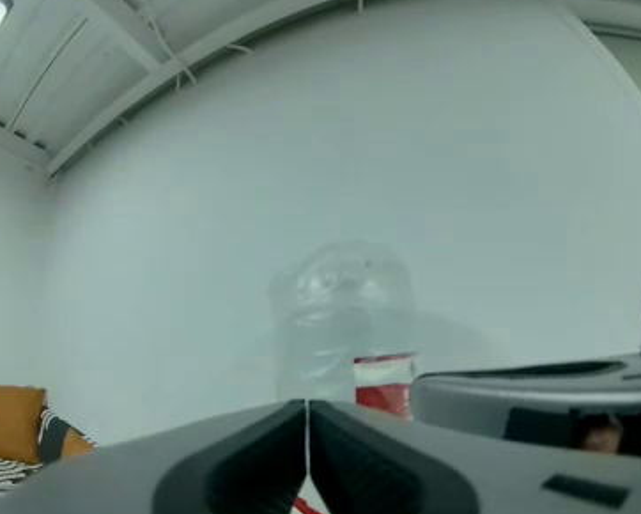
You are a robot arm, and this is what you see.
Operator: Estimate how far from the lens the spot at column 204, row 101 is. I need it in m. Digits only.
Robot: 1.261
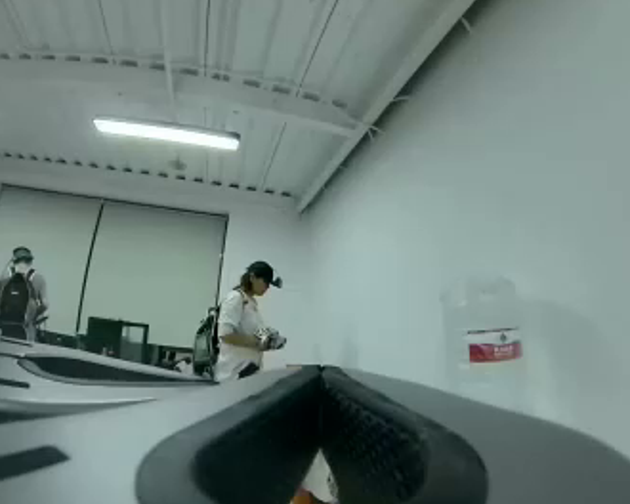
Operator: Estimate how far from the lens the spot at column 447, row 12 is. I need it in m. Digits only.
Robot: 1.131
